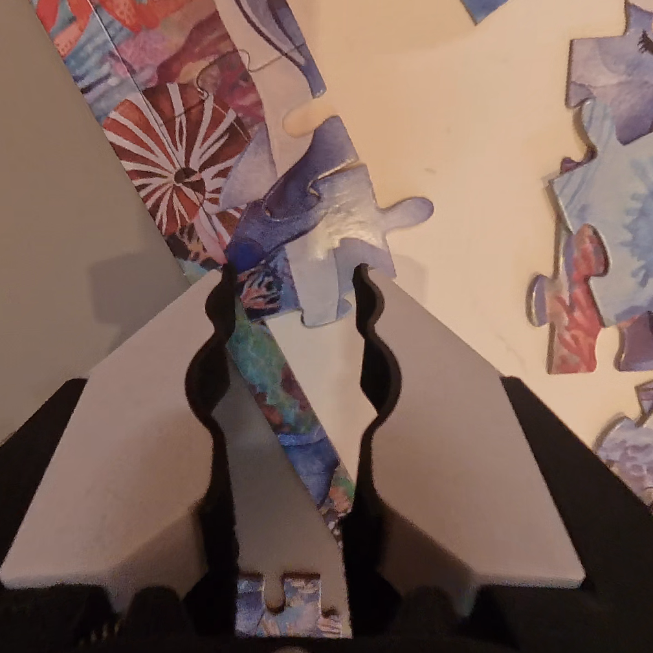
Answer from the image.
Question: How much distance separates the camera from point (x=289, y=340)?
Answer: Around 164 mm.

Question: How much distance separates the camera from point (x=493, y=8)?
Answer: Around 140 mm.

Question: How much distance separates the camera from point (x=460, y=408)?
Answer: Around 89 mm.

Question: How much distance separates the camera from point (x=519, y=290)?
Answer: Around 162 mm.

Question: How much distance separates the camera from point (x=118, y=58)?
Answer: Around 141 mm.

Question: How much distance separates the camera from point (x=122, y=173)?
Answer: Around 149 mm.

